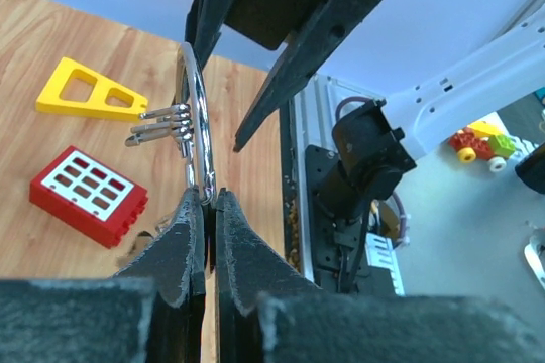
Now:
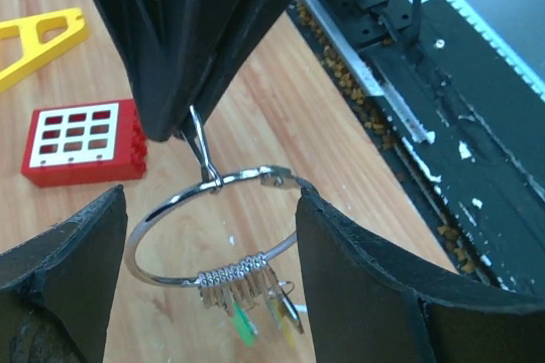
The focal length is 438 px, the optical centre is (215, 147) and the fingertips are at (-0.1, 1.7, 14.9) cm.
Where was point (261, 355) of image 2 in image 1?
out of view
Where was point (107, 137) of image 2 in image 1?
[110, 203]
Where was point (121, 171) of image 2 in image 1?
[100, 233]
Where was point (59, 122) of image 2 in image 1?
[83, 167]
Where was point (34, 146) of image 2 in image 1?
[54, 171]
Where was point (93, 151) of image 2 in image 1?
[94, 206]
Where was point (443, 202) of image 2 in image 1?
out of view
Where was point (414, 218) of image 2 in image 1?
out of view
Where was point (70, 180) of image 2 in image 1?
[56, 212]
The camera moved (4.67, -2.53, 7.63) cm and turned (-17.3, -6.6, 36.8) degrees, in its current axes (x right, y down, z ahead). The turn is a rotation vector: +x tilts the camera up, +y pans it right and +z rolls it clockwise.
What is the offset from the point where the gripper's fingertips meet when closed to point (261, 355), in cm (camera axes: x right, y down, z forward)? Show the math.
Match in image 1: out of view, so can't triangulate
Depth ≈ 29.7 cm
Right of the camera = (x - centre x) * depth / focal length = (261 - 215) * 29.7 / 438 = 3.1 cm
Down from the camera = (y - centre y) * depth / focal length = (355 - 147) * 29.7 / 438 = 14.1 cm
Offset = (right, down, depth) - fingertips = (3.1, 14.1, 29.7) - (-0.1, 1.7, 14.9) = (3.2, 12.4, 14.8) cm
Between the fingers? no
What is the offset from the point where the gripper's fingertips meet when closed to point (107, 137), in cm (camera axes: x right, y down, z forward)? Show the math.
Match in image 1: (110, 203)
Lens distortion: small
Without the rotation = (110, 203) rotated by (17.3, 6.6, -36.8) degrees = (172, 114)
Parallax in x = 172 - 107 = 65 px
Pixels from centre = 172 - 215 = -43 px
Depth = (focal length * move right - pixels from centre * move ahead) / parallax = (438 * 4.67 - (-43) * 7.63) / 65 = (2045.46 - (-328.09)) / 65 = 2373.55 / 65 = 36.5 cm
Right of the camera = (x - centre x) * depth / focal length = (107 - 215) * 36.5 / 438 = -9.0 cm
Down from the camera = (y - centre y) * depth / focal length = (137 - 147) * 36.5 / 438 = -0.8 cm
Offset = (right, down, depth) - fingertips = (-9.0, -0.8, 36.5) - (-0.1, 1.7, 14.9) = (-8.9, -2.5, 21.6) cm
Between the fingers? no
